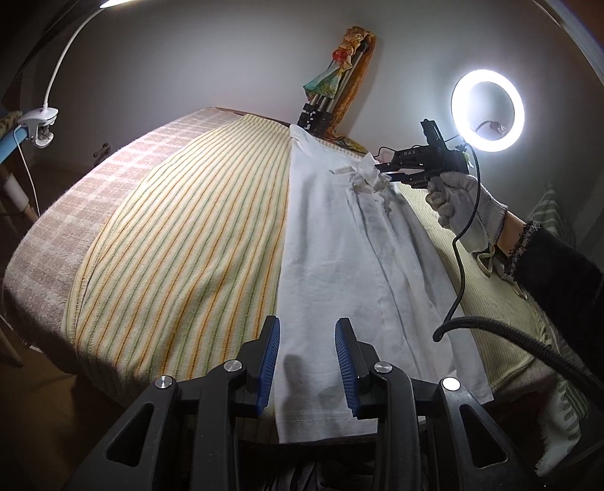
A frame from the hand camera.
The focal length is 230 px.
Question: depth of the bunched sleeve at <368, 178>
Answer: 36.5 cm.

Question: Please identify which of the striped yellow cloth at <196, 242> and the spot at <295, 206> is nearest the camera.
Answer: The striped yellow cloth at <196, 242>.

Question: farther from camera: the coloured scarf at <324, 83> or the small white T-shirt at <351, 257>?
Answer: The coloured scarf.

Question: Which has the larger depth value, the spot at <445, 188> or the spot at <188, 103>?
Answer: The spot at <188, 103>.

Question: How much distance lies between the striped yellow cloth at <196, 242> and the coloured scarf at <324, 83>, point to point?
Answer: 50.1 cm.

